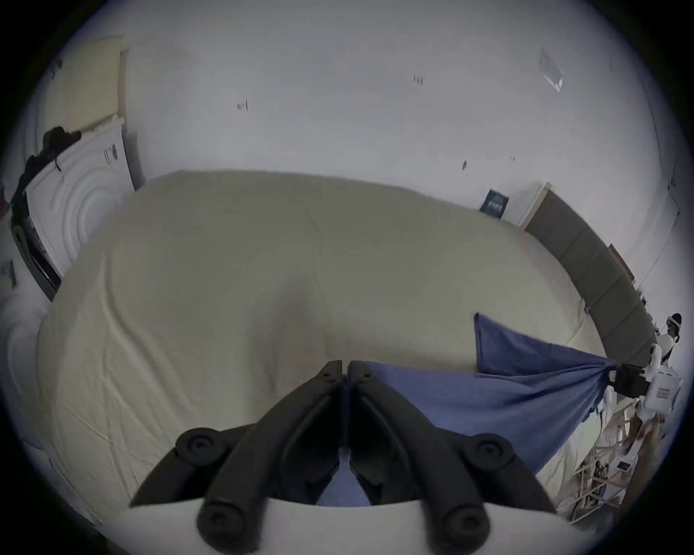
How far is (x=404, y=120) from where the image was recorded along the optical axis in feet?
2.077

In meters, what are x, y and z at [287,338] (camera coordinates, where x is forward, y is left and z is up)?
(0.286, 0.088, -0.088)

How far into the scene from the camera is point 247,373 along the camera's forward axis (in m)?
0.238

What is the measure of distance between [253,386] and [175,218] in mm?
510

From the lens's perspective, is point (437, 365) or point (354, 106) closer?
point (437, 365)

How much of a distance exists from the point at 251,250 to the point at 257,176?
468mm

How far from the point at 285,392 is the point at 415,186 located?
93.0 centimetres

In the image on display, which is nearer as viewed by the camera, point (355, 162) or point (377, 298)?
point (377, 298)

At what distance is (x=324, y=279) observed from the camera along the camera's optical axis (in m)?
0.378

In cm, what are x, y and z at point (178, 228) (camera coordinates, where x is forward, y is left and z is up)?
(39.8, 43.1, 12.9)

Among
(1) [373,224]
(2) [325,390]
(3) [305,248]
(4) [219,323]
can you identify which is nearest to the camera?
(2) [325,390]

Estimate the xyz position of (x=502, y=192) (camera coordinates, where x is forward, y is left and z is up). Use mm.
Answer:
(851, -852, 476)

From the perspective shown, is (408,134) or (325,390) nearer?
(325,390)

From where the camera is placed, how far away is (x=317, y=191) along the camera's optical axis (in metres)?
0.642

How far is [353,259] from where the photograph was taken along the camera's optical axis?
42.9cm

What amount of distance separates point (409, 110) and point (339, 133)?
0.296 meters

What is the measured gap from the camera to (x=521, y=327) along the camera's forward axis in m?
0.391

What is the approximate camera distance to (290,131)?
650 mm

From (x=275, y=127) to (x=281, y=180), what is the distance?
0.235 m

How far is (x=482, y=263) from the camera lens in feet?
1.771

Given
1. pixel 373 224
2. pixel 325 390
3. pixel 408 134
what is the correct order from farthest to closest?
pixel 408 134
pixel 373 224
pixel 325 390

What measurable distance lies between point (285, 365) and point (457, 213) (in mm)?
863

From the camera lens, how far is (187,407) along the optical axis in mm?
181
